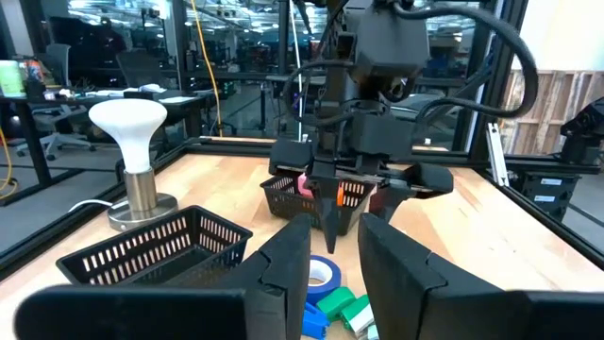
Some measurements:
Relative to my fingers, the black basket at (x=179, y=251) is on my left.
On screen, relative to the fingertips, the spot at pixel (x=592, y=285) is lower.
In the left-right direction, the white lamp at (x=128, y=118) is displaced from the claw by 24.1 cm left.
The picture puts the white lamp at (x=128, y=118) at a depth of 39.7 cm.
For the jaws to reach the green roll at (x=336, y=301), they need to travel 2.0 cm right, 16.4 cm down and 14.1 cm forward.
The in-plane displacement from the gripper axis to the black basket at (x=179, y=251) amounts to 17.0 cm left and 17.0 cm down.
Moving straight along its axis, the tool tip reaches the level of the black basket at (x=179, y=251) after 23.3 cm.
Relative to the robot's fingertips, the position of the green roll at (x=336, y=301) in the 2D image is lower.
